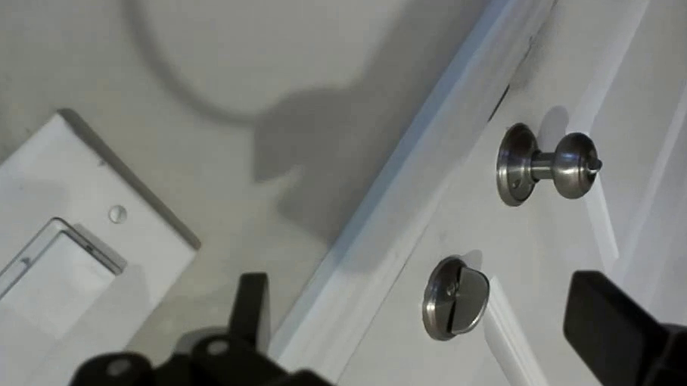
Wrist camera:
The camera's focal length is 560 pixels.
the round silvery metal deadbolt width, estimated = 1.8 inches
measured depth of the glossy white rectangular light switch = 7.4 inches
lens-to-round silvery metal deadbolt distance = 15.8 inches
